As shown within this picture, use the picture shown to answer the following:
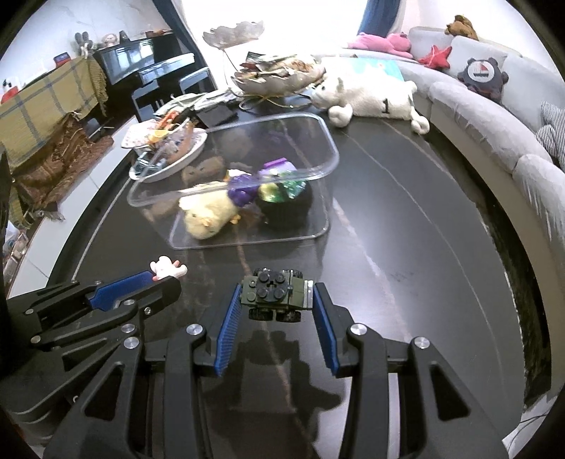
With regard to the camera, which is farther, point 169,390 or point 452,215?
point 452,215

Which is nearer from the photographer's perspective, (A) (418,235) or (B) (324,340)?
(B) (324,340)

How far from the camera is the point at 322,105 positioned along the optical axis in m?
0.462

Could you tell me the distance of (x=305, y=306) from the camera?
0.338 feet

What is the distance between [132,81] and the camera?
1.077 metres

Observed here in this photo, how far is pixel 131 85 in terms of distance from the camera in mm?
1100

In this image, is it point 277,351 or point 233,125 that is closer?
point 277,351

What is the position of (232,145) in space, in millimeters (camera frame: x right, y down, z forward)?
(-65, -127, 305)

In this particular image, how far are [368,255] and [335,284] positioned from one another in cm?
5.2

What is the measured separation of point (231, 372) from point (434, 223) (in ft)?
0.967

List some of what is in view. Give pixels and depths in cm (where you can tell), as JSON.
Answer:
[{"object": "white plush animal", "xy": [371, 97], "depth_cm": 40.0}, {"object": "table", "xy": [406, 226], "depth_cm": 23.7}, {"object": "dark round cushion", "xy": [482, 76]}]

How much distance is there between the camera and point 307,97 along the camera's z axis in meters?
0.583

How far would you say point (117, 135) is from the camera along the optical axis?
44.32 inches

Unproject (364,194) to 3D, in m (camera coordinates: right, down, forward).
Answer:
(0.122, -0.050, 0.283)

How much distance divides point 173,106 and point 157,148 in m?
0.196

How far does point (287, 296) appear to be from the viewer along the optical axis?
100mm

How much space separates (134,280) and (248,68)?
0.664 metres

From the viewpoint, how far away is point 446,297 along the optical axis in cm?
17.0
